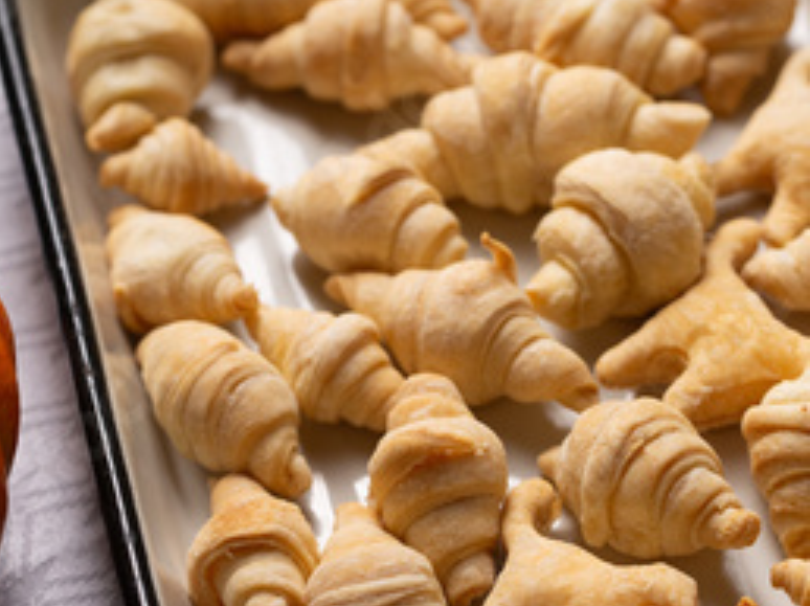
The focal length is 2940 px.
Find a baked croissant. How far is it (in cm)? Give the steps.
Position in the image: (541, 127)
Edges: (419, 158), (707, 111)
Span in pixels = sqrt((707 - 419)^2 + (158 - 111)^2) = 292 px
Physical span ≈ 7.8 cm
Depth = focal length * physical span / span in pixels = 2940 * 7.8 / 292 = 78.5 cm
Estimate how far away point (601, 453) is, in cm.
69.6
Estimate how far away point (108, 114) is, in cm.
80.6
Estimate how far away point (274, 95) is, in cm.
84.1
